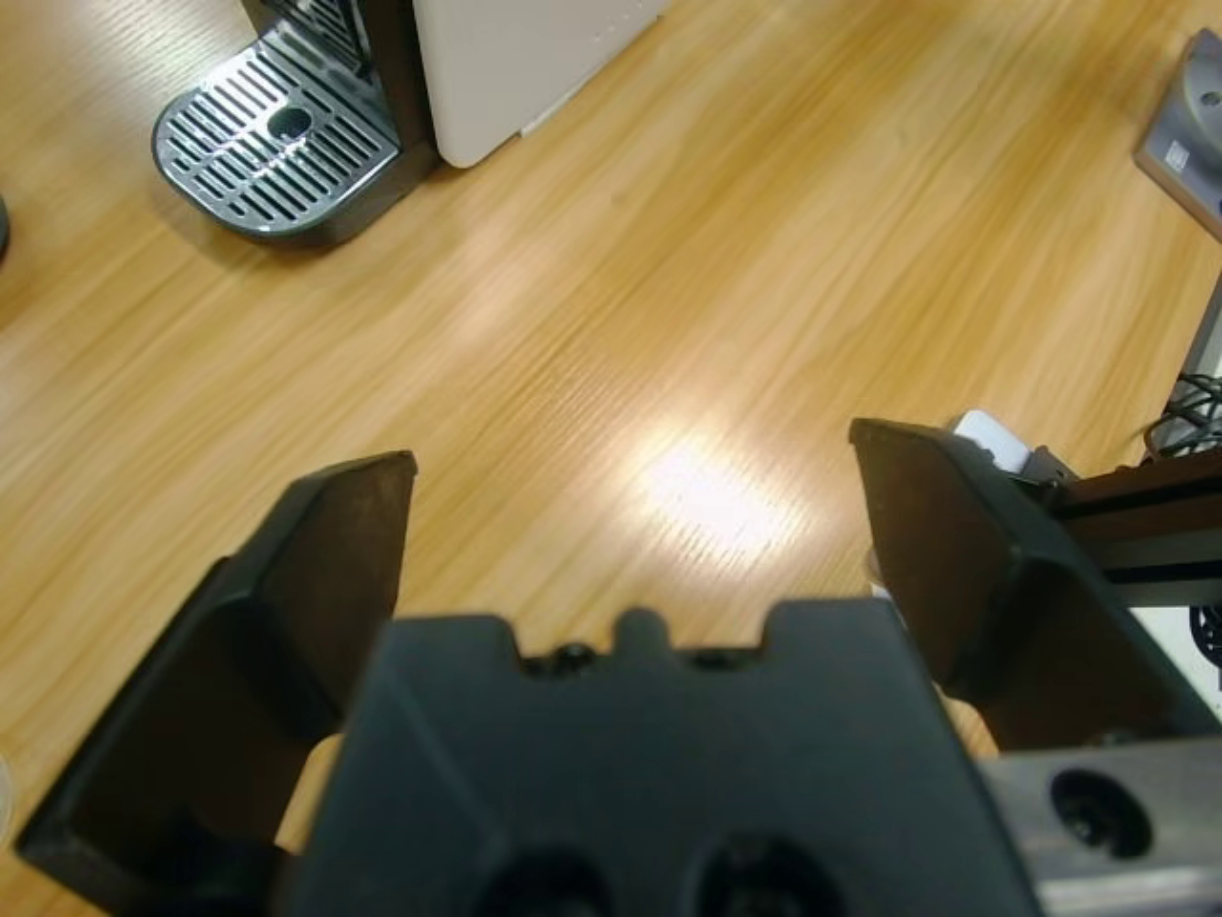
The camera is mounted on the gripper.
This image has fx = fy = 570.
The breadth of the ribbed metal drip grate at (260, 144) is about 7.8 cm.
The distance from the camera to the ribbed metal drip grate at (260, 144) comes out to 23.4 cm.
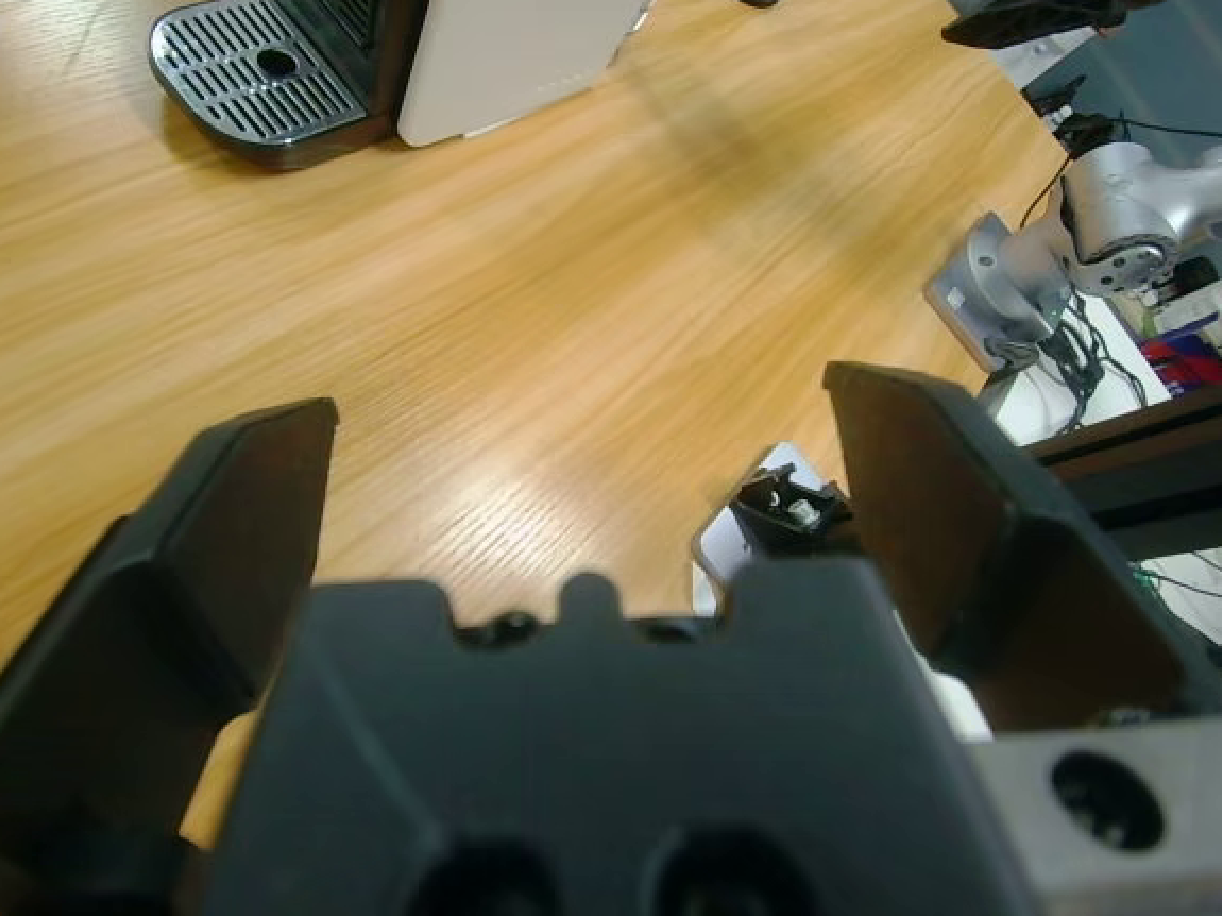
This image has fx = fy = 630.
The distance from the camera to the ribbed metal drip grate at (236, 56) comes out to 29.9 cm.
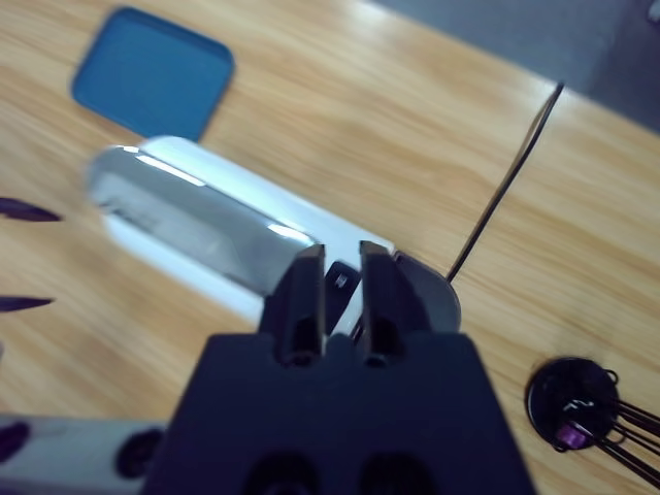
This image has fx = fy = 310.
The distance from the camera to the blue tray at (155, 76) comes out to 44.3 cm.
